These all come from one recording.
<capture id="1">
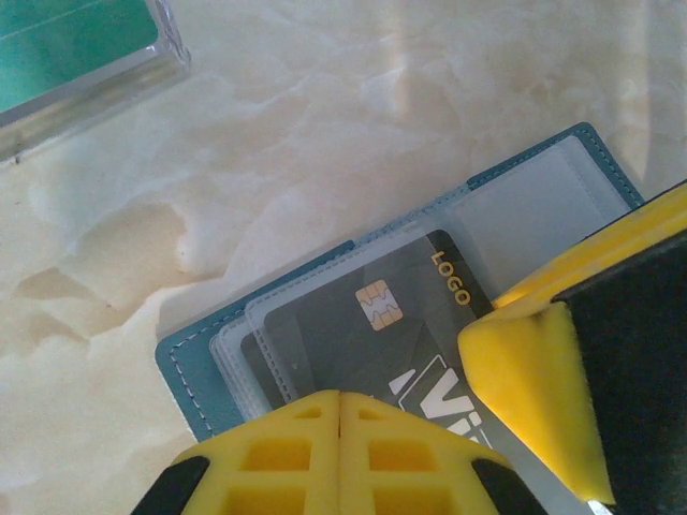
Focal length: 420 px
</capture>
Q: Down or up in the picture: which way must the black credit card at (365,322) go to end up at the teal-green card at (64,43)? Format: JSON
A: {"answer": "up"}
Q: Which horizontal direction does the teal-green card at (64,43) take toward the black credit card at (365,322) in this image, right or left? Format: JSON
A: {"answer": "right"}
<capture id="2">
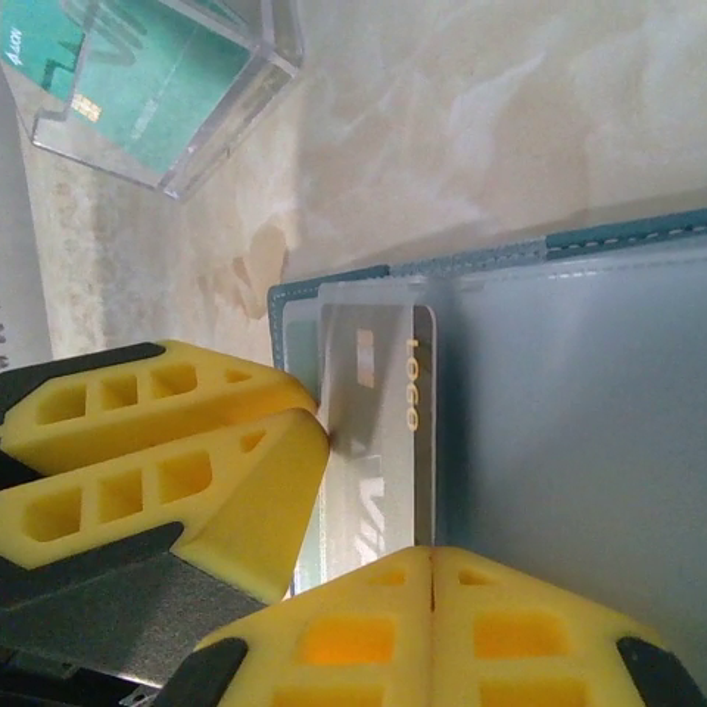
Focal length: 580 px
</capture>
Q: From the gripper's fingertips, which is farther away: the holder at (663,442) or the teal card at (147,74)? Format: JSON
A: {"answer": "teal card"}
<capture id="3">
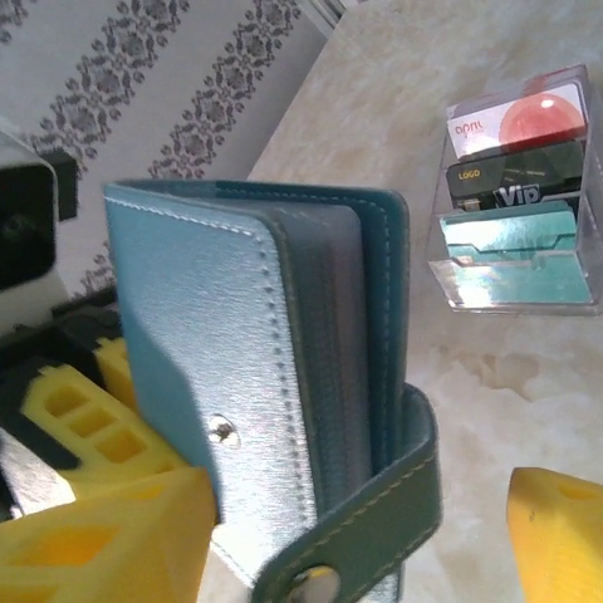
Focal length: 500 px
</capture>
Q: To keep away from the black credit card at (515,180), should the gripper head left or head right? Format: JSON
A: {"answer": "left"}
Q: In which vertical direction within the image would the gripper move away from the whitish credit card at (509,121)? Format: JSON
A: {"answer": "down"}
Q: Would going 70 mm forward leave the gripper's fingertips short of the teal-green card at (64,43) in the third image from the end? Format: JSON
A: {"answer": false}
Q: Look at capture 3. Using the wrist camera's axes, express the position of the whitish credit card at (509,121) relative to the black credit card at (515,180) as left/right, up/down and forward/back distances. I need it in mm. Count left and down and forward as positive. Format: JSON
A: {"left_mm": 4, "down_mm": -35, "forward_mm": -2}
